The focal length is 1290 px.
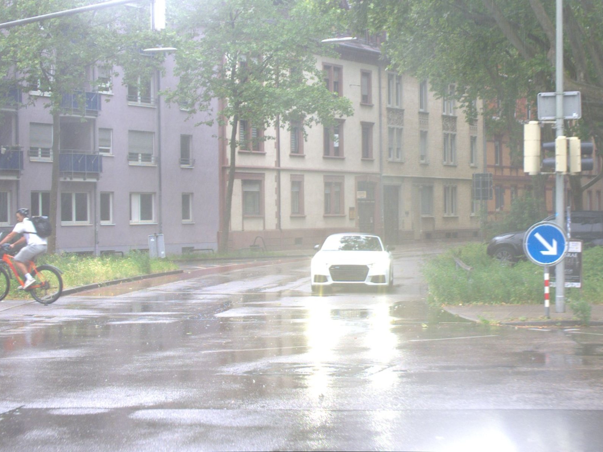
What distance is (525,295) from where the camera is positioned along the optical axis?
24013 millimetres

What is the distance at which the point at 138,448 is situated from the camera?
8315 mm

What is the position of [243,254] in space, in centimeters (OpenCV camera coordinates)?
(-265, 132, 5915)

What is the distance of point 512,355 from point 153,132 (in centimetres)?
4216

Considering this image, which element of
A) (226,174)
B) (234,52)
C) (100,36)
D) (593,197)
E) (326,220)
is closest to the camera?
(593,197)

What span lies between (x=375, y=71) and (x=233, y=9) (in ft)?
68.6

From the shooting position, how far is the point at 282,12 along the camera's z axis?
56362 millimetres

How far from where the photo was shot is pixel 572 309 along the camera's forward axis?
70.3ft

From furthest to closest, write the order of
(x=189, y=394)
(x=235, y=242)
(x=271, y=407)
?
(x=235, y=242)
(x=189, y=394)
(x=271, y=407)

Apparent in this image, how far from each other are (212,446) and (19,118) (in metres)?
46.3

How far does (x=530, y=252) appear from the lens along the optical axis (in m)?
19.4

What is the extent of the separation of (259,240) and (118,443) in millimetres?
58100

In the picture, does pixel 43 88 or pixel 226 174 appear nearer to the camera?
pixel 43 88

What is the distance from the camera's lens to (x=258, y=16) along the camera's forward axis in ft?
181

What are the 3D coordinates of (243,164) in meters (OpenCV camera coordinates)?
(-2.65, -2.78, 59.14)

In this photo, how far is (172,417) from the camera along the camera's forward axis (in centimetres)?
966

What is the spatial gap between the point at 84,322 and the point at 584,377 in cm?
854

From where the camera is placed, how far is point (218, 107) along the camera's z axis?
5594 cm

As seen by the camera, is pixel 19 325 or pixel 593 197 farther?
pixel 19 325

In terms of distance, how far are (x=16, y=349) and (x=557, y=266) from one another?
923 cm

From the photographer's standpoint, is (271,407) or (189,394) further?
(189,394)

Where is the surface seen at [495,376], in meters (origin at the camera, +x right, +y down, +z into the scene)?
(2.92, 2.26, 19.43)

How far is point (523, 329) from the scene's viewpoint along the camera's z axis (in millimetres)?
19024
